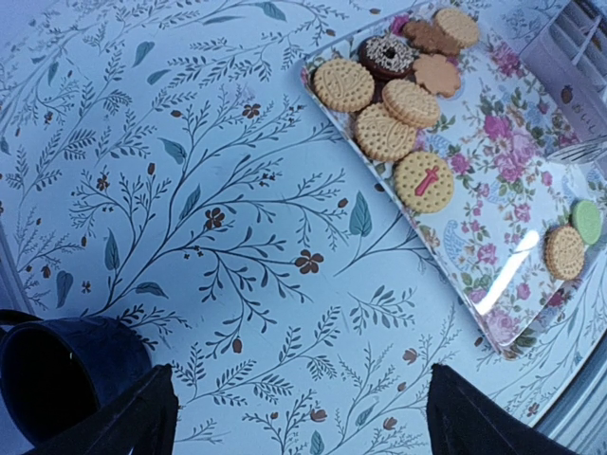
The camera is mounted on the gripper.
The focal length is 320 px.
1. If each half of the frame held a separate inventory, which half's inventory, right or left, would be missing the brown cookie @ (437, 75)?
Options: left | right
left
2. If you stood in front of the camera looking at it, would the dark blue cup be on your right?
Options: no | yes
yes
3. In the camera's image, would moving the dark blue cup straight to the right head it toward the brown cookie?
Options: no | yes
yes
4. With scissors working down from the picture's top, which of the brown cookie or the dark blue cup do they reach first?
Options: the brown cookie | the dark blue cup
the brown cookie
